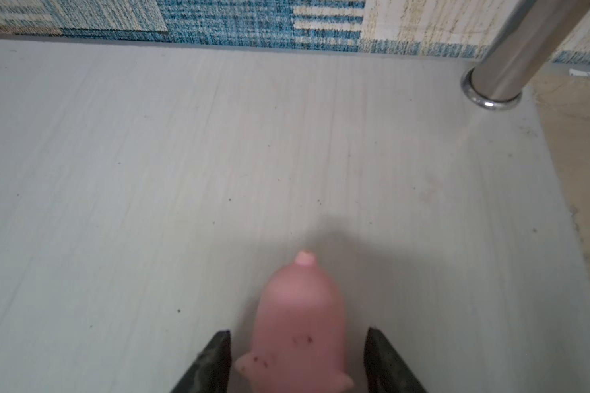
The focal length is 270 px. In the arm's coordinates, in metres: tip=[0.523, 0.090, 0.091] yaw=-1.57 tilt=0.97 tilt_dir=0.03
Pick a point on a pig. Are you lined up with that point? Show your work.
Pig: at (299, 345)
Going straight down, the gripper lands at: (295, 350)
Gap right in the picture ≈ 0.002 m
Gap up in the picture ≈ 0.001 m
Picture right, in the arm's axes = (cos(yaw), sin(yaw)) = (cos(-1.57), sin(-1.57)) = (0.001, -1.000)
Picture up, in the arm's axes = (-sin(yaw), cos(yaw)) = (1.000, 0.001)
Move = gap right × picture right + gap up × picture up = 0.002 × (0.001, -1.000) + 0.001 × (1.000, 0.001) = (0.001, -0.002) m
Goal = tip + move = (0.523, 0.090) + (0.001, -0.002) = (0.524, 0.088) m
Distance to move = √(0.001² + (-0.002)²) = 0.002 m
Lined up (within 0.02 m)? 0.002 < 0.02, so yes
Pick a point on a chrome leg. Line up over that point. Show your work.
Chrome leg: at (520, 44)
Going straight down, the gripper lands at: (295, 350)
Gap right in the picture ≈ 0.102 m
Gap up in the picture ≈ 0.112 m
Picture right, in the arm's axes = (cos(yaw), sin(yaw)) = (cos(-1.57), sin(-1.57)) = (0.001, -1.000)
Picture up, in the arm's axes = (-sin(yaw), cos(yaw)) = (1.000, 0.001)
Move = gap right × picture right + gap up × picture up = 0.102 × (0.001, -1.000) + 0.112 × (1.000, 0.001) = (0.112, -0.102) m
Goal = tip + move = (0.523, 0.090) + (0.112, -0.102) = (0.635, -0.012) m
Distance to move = √(0.112² + (-0.102)²) = 0.151 m
Lined up before moving (within 0.02 m)? 0.151 ≥ 0.02, so no
